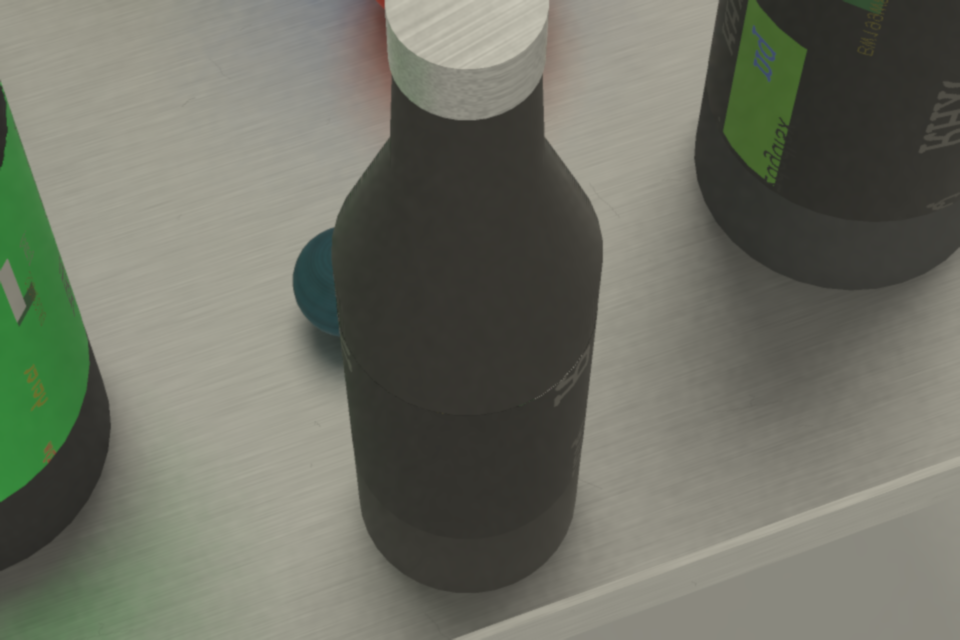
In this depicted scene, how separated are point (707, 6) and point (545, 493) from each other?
0.657 ft

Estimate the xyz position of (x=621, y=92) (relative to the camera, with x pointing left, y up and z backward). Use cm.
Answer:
(-4.3, 6.9, -66.6)

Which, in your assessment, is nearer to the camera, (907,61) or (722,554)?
(907,61)

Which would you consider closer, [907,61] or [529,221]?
[529,221]

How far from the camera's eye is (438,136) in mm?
417

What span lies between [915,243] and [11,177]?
0.860 feet

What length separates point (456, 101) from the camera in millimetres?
403

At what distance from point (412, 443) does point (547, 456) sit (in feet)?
0.12

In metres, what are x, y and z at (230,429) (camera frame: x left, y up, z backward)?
(0.070, -0.031, -0.614)

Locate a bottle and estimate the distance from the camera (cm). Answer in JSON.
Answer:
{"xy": [467, 303], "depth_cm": 45.6}

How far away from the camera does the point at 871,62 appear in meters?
0.53

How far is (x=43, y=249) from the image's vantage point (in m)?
0.52

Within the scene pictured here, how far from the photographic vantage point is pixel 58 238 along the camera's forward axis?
642mm

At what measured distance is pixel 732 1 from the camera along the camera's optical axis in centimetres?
56.8

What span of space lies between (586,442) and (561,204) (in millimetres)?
167

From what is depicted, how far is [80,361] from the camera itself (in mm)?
566

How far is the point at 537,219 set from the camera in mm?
449
